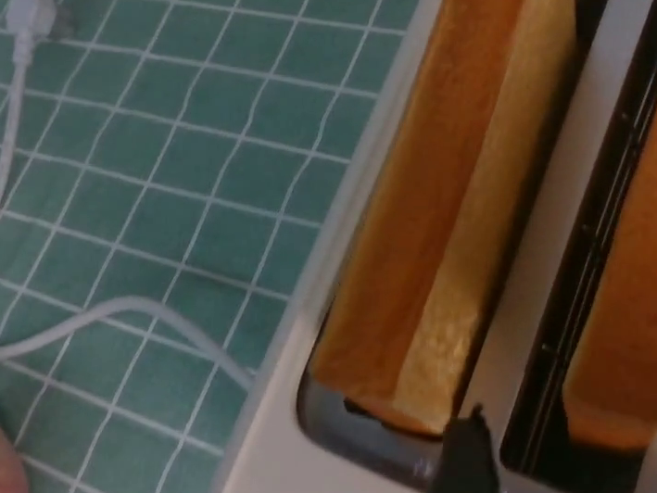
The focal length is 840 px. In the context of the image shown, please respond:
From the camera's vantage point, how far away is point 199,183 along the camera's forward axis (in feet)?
1.64

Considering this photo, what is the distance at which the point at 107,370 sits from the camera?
1.552ft

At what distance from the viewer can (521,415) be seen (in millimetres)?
196

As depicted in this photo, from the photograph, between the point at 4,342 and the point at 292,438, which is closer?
the point at 292,438

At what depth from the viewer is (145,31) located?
57.7 cm

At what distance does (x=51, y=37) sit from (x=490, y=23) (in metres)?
0.50

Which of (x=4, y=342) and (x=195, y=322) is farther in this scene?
(x=4, y=342)

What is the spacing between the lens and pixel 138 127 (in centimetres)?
54.1

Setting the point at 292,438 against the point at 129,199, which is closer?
the point at 292,438

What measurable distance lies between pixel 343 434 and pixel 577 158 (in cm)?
9.2

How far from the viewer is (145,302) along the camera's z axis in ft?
1.55

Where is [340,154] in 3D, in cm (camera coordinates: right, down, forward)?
(0.7, -5.0, 45.9)

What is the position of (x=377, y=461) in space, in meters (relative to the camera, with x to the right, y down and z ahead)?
(0.012, 0.054, 0.207)

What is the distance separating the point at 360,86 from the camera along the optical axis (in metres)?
0.47

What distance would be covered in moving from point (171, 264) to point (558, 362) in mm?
320

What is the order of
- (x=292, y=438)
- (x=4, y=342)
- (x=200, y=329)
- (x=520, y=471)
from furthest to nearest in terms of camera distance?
1. (x=4, y=342)
2. (x=200, y=329)
3. (x=292, y=438)
4. (x=520, y=471)

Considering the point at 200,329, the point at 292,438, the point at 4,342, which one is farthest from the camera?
the point at 4,342

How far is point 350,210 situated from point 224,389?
0.736 feet

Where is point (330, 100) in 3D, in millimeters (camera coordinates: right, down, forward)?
(1, -82, 478)

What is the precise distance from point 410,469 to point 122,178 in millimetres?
370

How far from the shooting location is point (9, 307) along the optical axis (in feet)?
1.73

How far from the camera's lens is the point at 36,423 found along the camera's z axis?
0.48 m

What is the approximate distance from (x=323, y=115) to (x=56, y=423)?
225 mm
